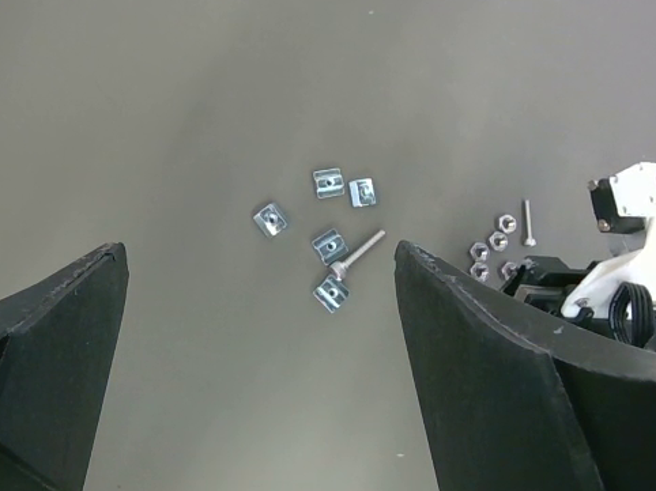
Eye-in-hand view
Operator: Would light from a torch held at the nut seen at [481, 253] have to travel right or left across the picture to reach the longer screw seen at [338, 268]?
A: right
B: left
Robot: B
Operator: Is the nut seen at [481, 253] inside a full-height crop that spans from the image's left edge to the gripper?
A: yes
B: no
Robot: B
